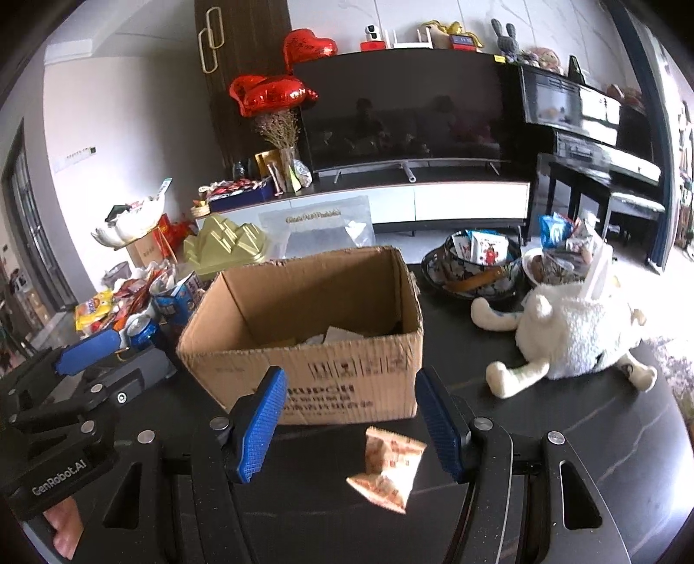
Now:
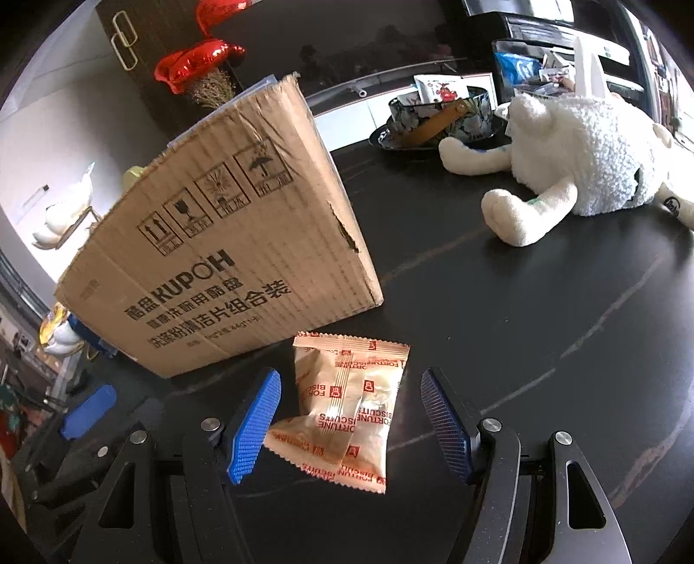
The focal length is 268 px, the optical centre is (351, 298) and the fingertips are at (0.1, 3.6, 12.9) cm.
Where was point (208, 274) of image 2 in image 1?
[335, 391]
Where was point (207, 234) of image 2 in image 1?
[350, 378]
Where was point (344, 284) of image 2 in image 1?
[402, 408]
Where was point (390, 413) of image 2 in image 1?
[414, 476]
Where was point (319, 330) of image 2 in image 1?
[379, 426]
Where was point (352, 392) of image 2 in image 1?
[399, 465]
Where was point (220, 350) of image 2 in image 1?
[303, 420]
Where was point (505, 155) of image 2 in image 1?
[514, 323]
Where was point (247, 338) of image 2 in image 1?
[328, 419]
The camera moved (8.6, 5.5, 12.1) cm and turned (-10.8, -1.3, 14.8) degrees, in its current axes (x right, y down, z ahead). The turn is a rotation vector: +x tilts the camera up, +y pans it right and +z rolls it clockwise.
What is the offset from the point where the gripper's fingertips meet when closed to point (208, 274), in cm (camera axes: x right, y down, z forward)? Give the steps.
Same point in image 1: (335, 391)
Lens distortion: too large to triangulate
Depth by eye: about 13.2 cm
Right of the camera: about -7.8 cm
Down from the camera: about -1.3 cm
Offset = (right, down, depth) - fingertips = (-7.8, -1.3, 13.2) - (0.1, 3.6, 12.9) = (-7.9, -4.9, 0.3) cm
Between the fingers? no
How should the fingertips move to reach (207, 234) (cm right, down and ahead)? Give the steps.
Same point in image 1: (350, 378)
Lens distortion: too large to triangulate
Depth by eye: about 11.4 cm
Right of the camera: about -7.0 cm
Down from the camera: about -3.1 cm
Offset = (right, down, depth) - fingertips = (-7.0, -3.1, 11.4) - (0.1, 3.6, 12.9) = (-7.1, -6.7, -1.5) cm
Between the fingers? no
